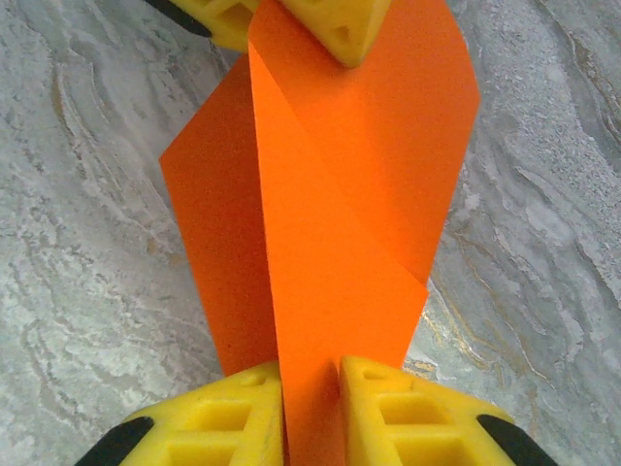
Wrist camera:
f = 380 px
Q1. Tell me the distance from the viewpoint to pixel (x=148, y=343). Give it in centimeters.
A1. 10.2 centimeters

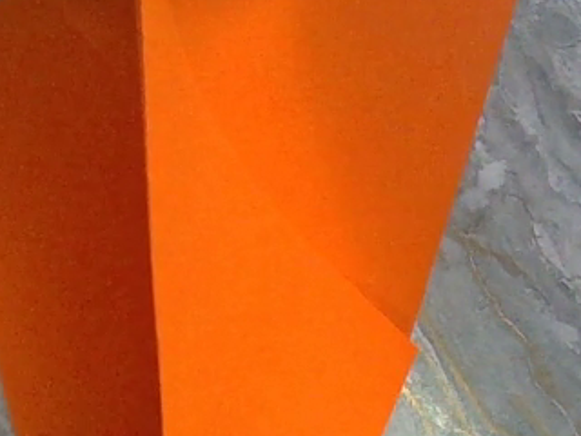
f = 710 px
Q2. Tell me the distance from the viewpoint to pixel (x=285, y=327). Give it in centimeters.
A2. 11.2 centimeters

